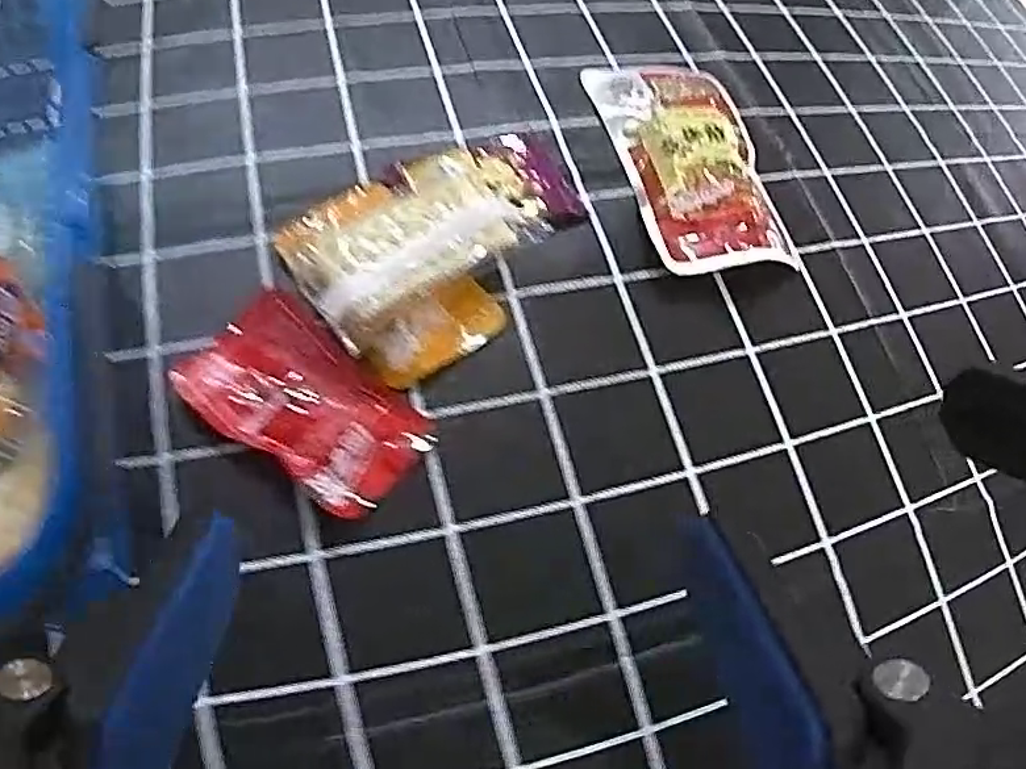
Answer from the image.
1. Is the claim 'the blue plastic basket seen at (61, 339) is not on the left side of the photo' correct?
A) yes
B) no
B
2. If the camera swivels sideways, in which direction, right or left, does the larger red-and-white pouch seen at (700, 164) get centred before it is lost?
A) right
B) left
A
3. If the red packet seen at (303, 417) were pushed straight toward the purple packet seen at (545, 170), which way would it move from the camera's view, left or right?
A) left
B) right
B
4. If a plate must go to the right of both the purple packet seen at (545, 170) and the red packet seen at (303, 417) in the image, which one must it go beside, the purple packet seen at (545, 170) or the red packet seen at (303, 417)?
A) the red packet
B) the purple packet
B
5. Suppose the image is rotated so its left edge becomes the top edge. Would the larger red-and-white pouch seen at (700, 164) be above or below the gold packet seen at (405, 247)?
A) below
B) above
A
